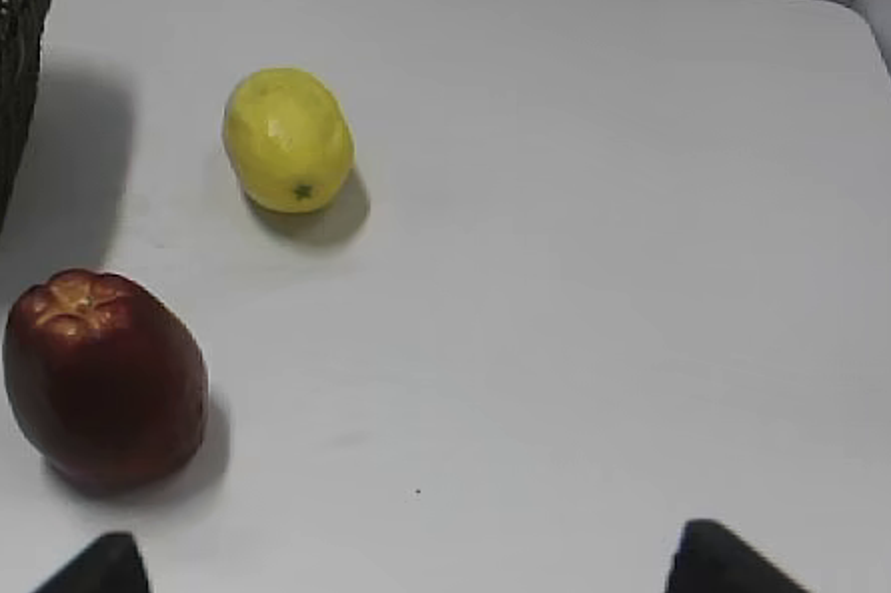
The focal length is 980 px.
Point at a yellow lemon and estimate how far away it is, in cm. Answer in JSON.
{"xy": [291, 139], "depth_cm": 43.8}
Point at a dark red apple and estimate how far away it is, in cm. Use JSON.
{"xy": [105, 379], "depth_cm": 34.0}
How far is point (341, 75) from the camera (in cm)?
56.5
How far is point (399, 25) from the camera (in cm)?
60.0
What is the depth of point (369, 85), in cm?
56.1
